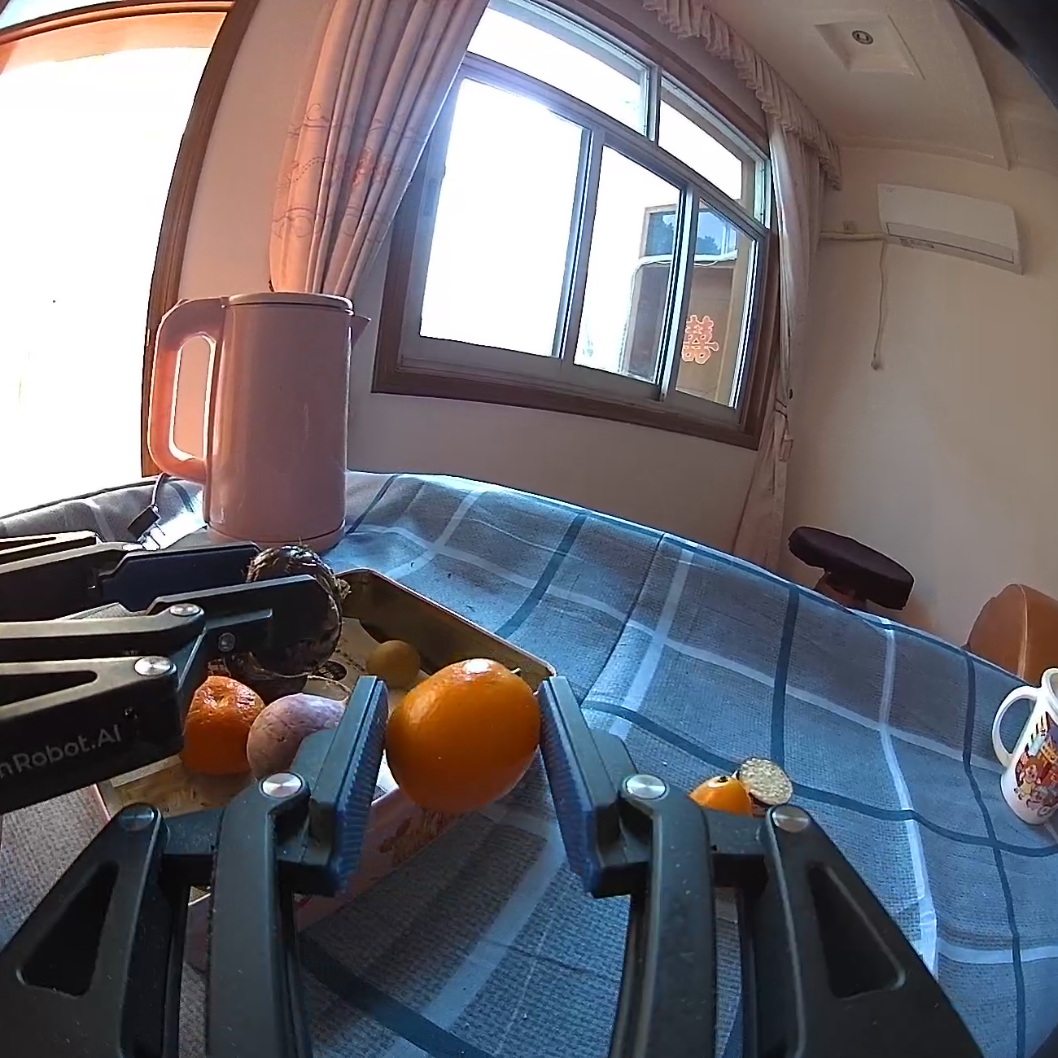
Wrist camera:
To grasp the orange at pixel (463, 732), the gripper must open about 1.5 inches.
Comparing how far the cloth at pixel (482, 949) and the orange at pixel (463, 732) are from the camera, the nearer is the orange.
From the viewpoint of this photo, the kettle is 15.6 inches away.
